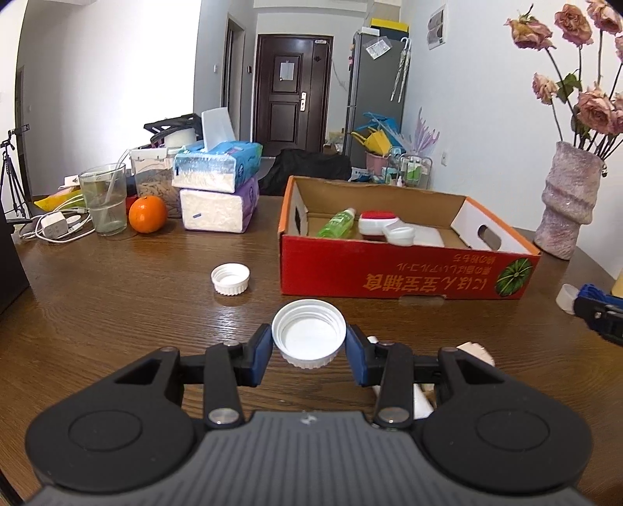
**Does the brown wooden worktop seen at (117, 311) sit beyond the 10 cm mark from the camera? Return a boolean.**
True

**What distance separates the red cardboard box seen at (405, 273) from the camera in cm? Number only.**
29.1

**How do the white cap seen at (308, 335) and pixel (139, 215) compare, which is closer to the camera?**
white cap seen at (308, 335)

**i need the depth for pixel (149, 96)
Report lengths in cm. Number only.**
213.2

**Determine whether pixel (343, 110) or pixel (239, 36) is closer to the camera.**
pixel (239, 36)

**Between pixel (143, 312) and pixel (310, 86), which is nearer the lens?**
pixel (143, 312)

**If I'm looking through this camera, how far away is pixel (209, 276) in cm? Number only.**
32.8

